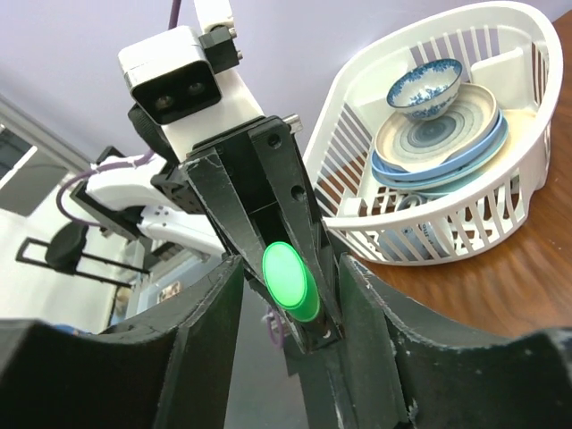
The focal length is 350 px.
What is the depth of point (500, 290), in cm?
43.0
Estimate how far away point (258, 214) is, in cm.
22.8
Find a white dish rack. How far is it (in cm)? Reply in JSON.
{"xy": [364, 85], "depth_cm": 65.8}
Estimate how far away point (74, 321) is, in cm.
246.2
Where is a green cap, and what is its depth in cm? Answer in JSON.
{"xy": [290, 283], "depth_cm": 12.6}
